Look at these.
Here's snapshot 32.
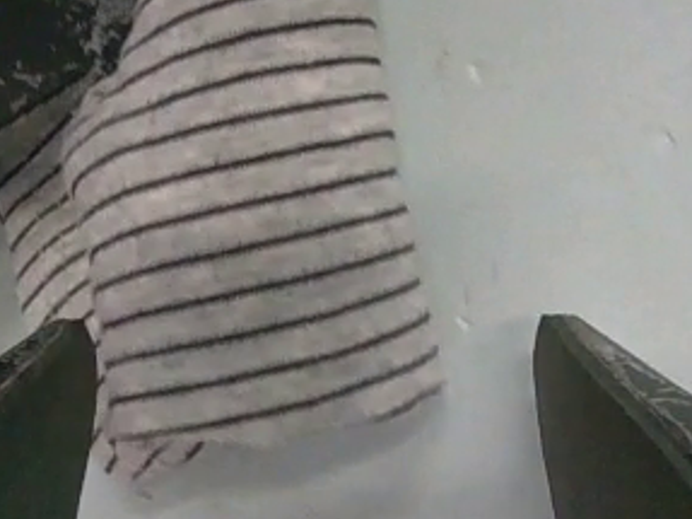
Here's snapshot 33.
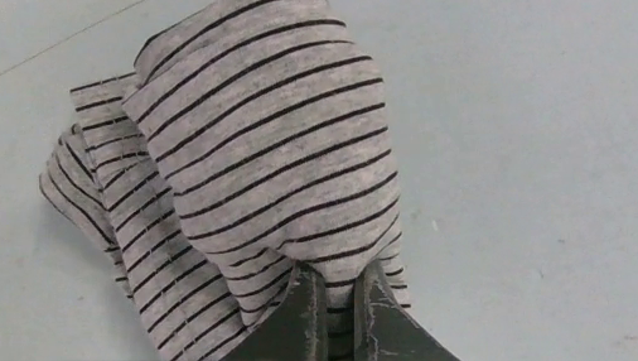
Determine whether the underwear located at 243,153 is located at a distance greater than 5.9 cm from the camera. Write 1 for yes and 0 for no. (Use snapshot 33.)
1

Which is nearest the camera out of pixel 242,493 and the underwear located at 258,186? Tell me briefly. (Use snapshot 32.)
The underwear located at 258,186, by the look of it.

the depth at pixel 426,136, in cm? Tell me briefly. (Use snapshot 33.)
About 17 cm from the camera.

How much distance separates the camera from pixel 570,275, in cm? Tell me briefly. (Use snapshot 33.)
Pixel 570,275 sits about 15 cm away.

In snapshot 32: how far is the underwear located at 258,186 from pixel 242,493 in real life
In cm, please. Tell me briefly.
About 8 cm, straight-line.

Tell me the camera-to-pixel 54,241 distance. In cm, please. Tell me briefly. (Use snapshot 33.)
Around 21 cm.

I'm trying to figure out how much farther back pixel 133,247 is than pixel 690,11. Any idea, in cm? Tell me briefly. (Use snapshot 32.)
It's 3 cm farther away.

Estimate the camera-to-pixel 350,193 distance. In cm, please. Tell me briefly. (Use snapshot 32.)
17 cm or so.

